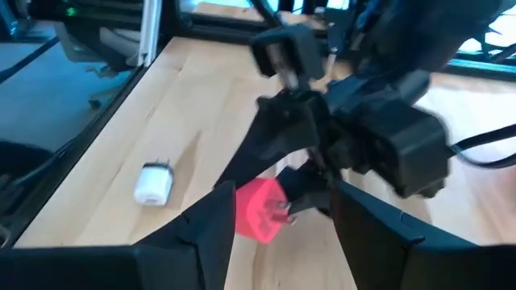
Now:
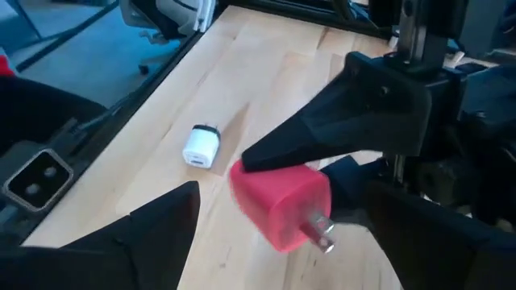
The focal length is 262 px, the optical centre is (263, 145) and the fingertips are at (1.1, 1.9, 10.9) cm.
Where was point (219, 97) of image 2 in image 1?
[169, 130]
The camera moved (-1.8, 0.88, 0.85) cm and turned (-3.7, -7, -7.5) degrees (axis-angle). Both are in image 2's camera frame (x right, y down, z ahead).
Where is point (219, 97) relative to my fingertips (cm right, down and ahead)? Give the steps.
In image 1: (169, 130)
Lens distortion: small
With the camera's turn undone = (169, 130) rotated by (3.7, 7, 7.5) degrees = (207, 104)
Shift in x = 207 − 219 = -12 px
Pixels from centre = 207 − 263 = -56 px
Depth = (focal length × move right − pixels from centre × move ahead) / shift = (262 × (-1.8) − (-56) × 0.85) / (-12) = (-471.6 − (-47.6)) / (-12) = -424 / (-12) = 35.3 cm
Right of the camera = (x − centre x) × depth / focal length = (219 − 263) × 35.3 / 262 = -5.9 cm
Down from the camera = (y − centre y) × depth / focal length = (97 − 145) × 35.3 / 262 = -6.5 cm
From the fingertips = (right, down, depth) − fingertips = (-5.9, -6.5, 35.3) − (1.1, 1.9, 10.9) = (-7.0, -8.4, 24.4) cm
Between the fingers? no
